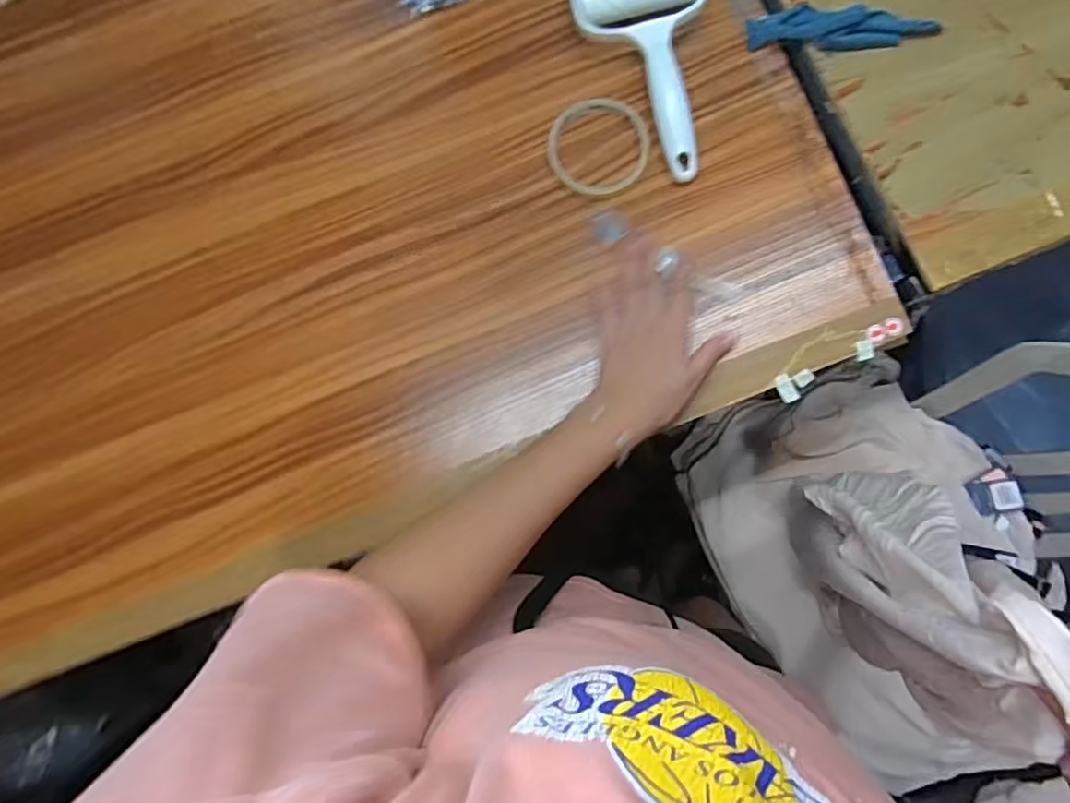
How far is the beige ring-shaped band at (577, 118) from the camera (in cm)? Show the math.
Edge pixels: (545, 148), (650, 148)
True size ≈ 8.9 cm
Size in the image = 650 - 545 = 105 px
Focal length ≈ 640 px
Depth = focal length * true size / size in the image = 640 * 8.9 / 105 = 54.2 cm
